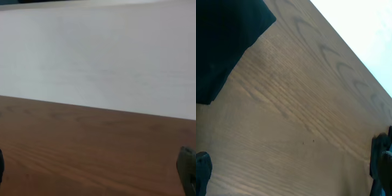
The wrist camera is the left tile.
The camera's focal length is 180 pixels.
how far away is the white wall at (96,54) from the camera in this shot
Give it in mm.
595

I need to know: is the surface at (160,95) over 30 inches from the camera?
No

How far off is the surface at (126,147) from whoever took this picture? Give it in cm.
44.4

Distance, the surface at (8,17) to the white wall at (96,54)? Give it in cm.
37.0

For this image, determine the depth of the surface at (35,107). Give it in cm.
67.0

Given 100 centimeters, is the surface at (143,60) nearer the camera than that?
Yes

